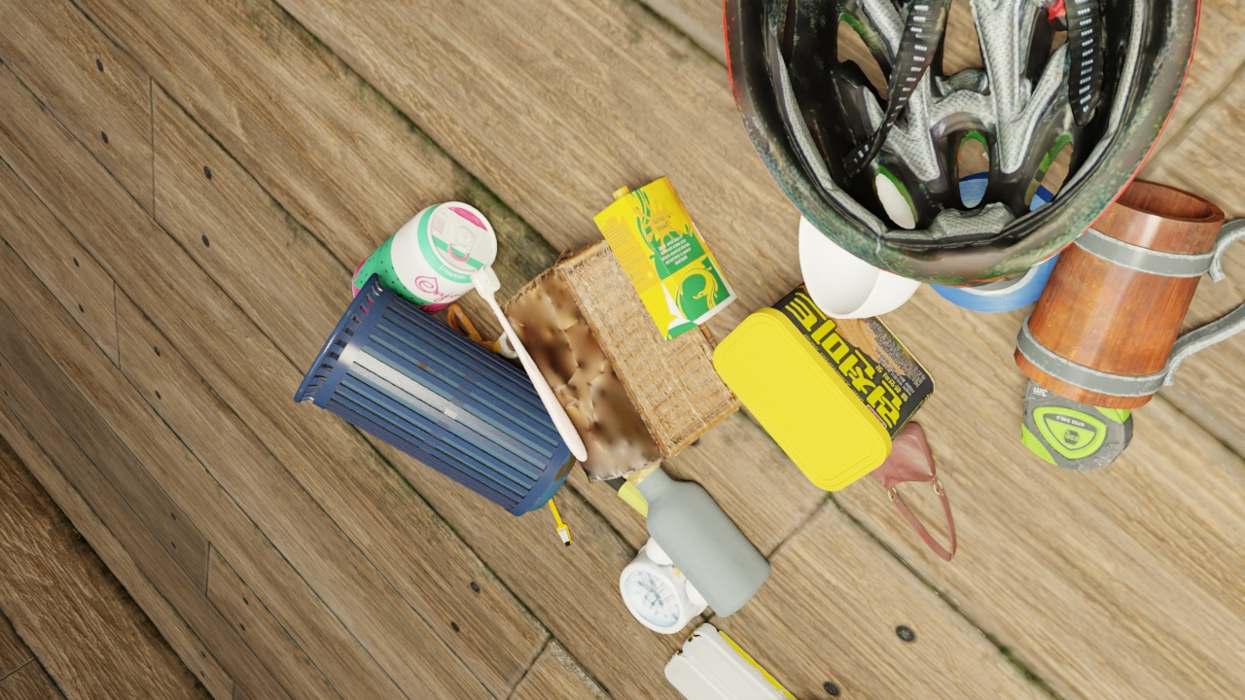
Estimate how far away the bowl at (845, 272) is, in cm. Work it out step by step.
Edge pixels: (799, 221), (917, 289)
Actual size ≈ 9.0 cm
Size in pixels = sqrt((917 - 799)^2 + (289 - 221)^2) = 136 px
Focal length ≈ 890 px
Depth = focal length * actual size / size in pixels = 890 * 9.0 / 136 = 58.9 cm
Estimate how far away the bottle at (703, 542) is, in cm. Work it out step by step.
Edge pixels: (646, 476), (750, 598)
Actual size ≈ 14.9 cm
Size in pixels = sqrt((750 - 646)^2 + (598 - 476)^2) = 160 px
Depth = focal length * actual size / size in pixels = 890 * 14.9 / 160 = 82.9 cm
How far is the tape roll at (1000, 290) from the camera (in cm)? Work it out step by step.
Edge pixels: (987, 172), (951, 302)
Actual size ≈ 8.7 cm
Size in pixels = sqrt((987 - 951)^2 + (302 - 172)^2) = 135 px
Depth = focal length * actual size / size in pixels = 890 * 8.7 / 135 = 57.4 cm
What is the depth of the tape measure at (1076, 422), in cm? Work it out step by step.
Edge pixels: (1023, 405), (1132, 437)
Actual size ≈ 7.4 cm
Size in pixels = sqrt((1132 - 1023)^2 + (437 - 405)^2) = 114 px
Depth = focal length * actual size / size in pixels = 890 * 7.4 / 114 = 57.8 cm
